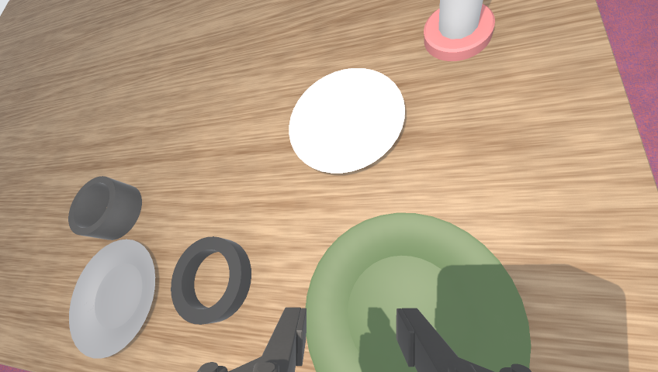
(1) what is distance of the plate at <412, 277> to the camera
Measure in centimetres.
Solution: 32.4 centimetres.
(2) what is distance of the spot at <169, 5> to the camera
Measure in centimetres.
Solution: 68.8 centimetres.
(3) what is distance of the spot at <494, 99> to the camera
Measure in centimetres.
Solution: 36.6 centimetres.
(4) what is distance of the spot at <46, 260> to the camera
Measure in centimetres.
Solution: 52.9 centimetres.
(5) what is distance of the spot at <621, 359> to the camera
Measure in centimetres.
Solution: 25.4 centimetres.
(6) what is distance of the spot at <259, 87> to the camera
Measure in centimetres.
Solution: 50.3 centimetres.
